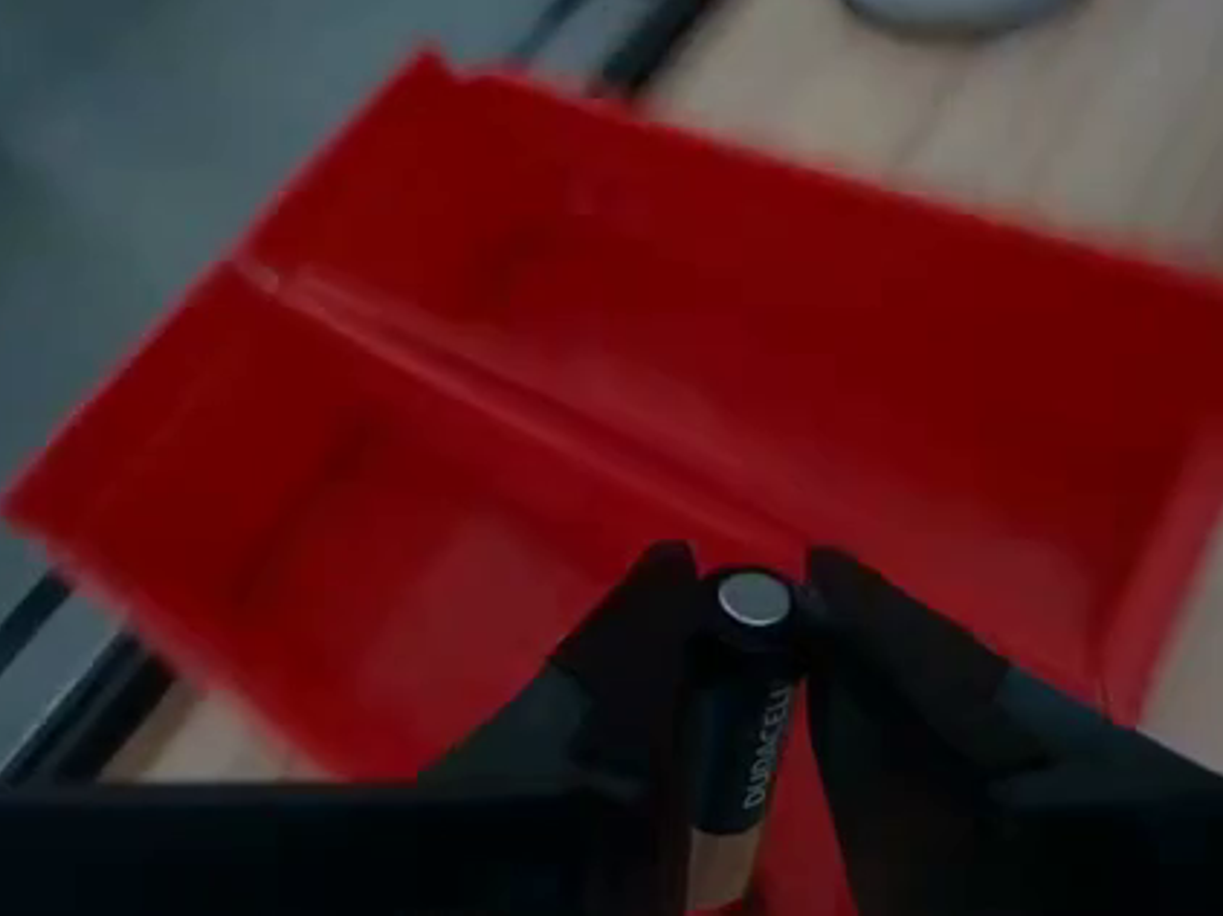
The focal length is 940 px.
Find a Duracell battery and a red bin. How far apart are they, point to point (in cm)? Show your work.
Duracell battery: at (749, 668), depth: about 9.4 cm
Red bin: at (575, 337), depth: about 37.1 cm
Gap across the image: about 7.1 cm
Depth gap = 37.1 - 9.4 = 27.7 cm
Total distance = sqrt(gap across the image^2 + depth gap^2) = sqrt(7.1^2 + 27.7^2) = 28.6 cm
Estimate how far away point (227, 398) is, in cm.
30.8
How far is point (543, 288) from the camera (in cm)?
38.7
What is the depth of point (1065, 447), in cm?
29.2
